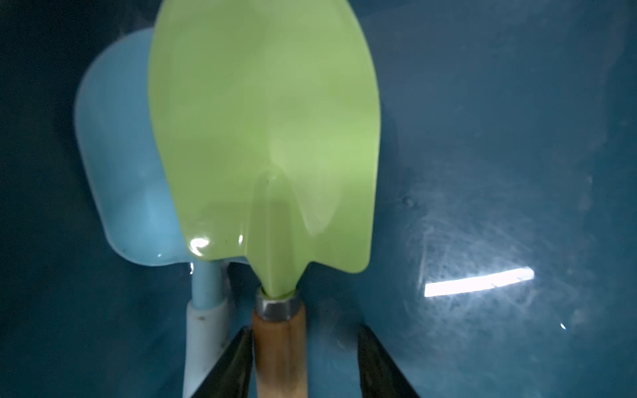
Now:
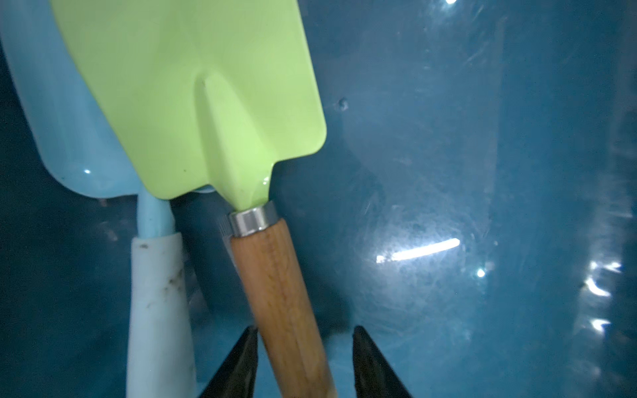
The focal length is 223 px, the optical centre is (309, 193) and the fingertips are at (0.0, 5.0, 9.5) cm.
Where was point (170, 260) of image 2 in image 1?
[220, 327]
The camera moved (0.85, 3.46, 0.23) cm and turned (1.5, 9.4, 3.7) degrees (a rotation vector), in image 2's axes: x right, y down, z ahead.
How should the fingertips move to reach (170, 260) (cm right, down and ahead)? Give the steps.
In image 1: (220, 327)
Lens distortion: small
With the camera's turn undone = (220, 327) rotated by (-1.5, -9.4, -3.7) degrees = (182, 354)
Disparity in y = 354 − 260 = 94 px
Pixels from centre = 354 − 193 = 161 px
Depth = (focal length × move down − pixels from centre × move ahead) / disparity = (223 × 3.46 − 161 × 0.23) / 94 = (771.58 − 37.03) / 94 = 734.55 / 94 = 7.8 cm
Right of the camera ≈ -4.9 cm
Down from the camera ≈ 2.2 cm
From the fingertips = (right, down, depth) − fingertips = (-4.9, 2.2, 7.8) − (0.0, 5.0, 9.5) = (-4.9, -2.8, -1.7) cm
Is that point where the fingertips would close? no
